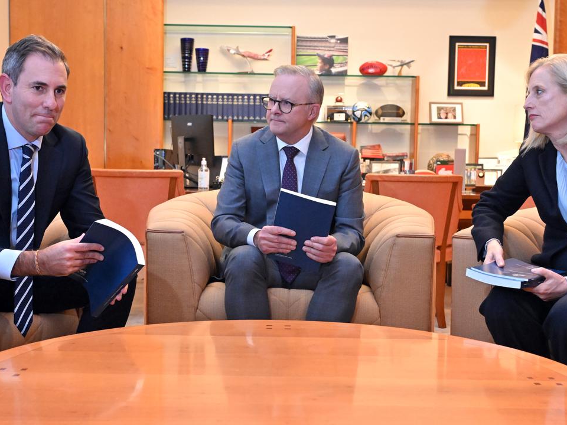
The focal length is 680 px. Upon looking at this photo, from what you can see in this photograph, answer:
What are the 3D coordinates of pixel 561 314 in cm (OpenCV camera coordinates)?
(84, 31, 206)

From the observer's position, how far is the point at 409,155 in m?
6.29

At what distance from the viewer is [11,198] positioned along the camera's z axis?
2.18 metres

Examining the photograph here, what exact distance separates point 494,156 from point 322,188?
13.5 feet

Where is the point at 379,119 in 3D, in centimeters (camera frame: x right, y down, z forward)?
(87, -85, 622)

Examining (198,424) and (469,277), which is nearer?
(198,424)

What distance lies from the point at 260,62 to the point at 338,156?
149 inches

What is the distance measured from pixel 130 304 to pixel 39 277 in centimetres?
30

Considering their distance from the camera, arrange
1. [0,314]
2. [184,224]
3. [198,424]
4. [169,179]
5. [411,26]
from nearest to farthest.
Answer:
1. [198,424]
2. [0,314]
3. [184,224]
4. [169,179]
5. [411,26]

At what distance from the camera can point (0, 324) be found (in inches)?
81.2

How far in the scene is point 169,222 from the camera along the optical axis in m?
2.55

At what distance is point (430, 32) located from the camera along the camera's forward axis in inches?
248

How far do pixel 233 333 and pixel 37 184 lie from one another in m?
0.89

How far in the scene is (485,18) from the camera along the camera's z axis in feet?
20.6

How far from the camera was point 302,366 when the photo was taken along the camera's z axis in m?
1.57

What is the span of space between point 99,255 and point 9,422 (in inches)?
32.1

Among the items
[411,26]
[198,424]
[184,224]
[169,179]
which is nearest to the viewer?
[198,424]

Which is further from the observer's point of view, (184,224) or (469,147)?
(469,147)

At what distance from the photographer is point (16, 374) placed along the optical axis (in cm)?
147

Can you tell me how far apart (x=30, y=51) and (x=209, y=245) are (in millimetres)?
996

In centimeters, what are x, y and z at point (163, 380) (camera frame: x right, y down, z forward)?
(-26, 36, 146)

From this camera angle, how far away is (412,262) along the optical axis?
8.28ft

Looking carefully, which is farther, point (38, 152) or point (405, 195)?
point (405, 195)
